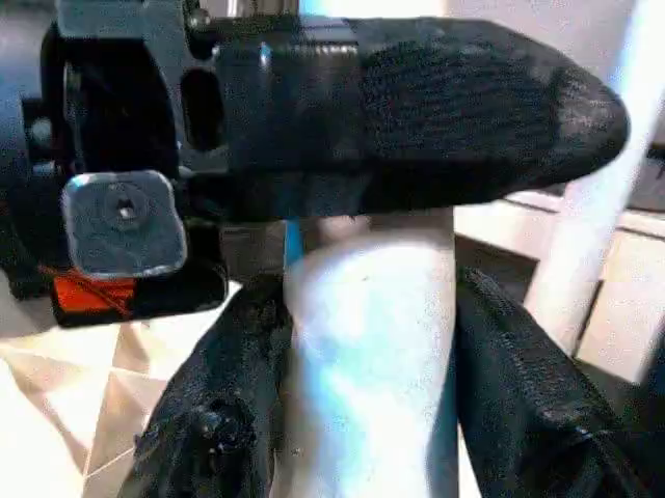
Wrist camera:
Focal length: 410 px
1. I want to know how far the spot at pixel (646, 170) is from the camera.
Approximately 61.1 cm.
